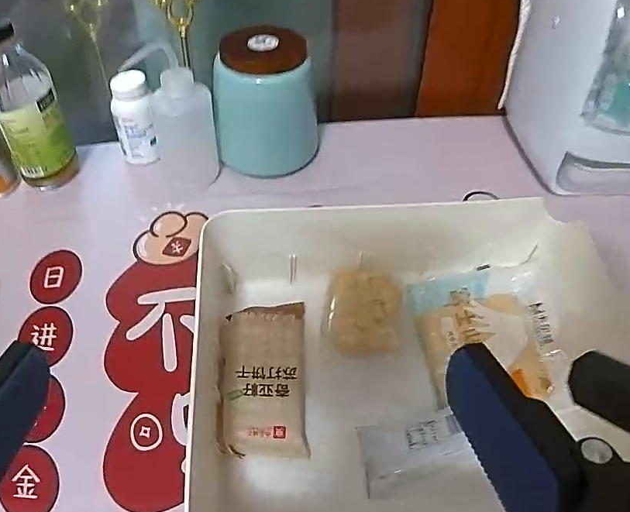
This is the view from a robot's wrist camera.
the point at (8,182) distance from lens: 18.2 inches
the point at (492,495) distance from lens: 11.8 inches
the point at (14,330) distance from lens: 14.5 inches
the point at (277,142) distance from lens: 18.5 inches
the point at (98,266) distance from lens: 16.6 inches
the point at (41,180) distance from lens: 18.2 inches
